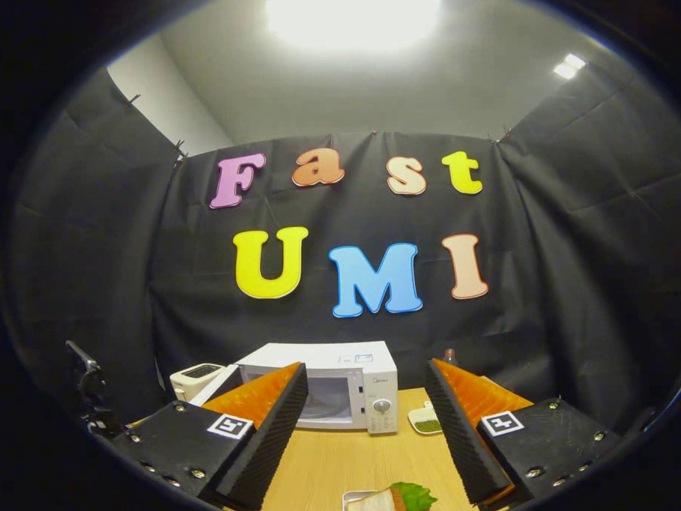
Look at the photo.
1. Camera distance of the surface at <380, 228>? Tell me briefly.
Estimated at 35.6 in.
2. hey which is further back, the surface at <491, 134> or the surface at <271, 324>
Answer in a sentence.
The surface at <491, 134> is more distant.
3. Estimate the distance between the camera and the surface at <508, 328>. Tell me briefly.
Maybe 29.5 in.
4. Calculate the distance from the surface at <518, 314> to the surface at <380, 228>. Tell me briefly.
27.4 in or so.
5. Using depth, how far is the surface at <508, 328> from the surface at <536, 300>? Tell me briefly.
Around 7.2 in, point to point.
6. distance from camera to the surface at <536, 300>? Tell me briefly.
28.7 in or so.
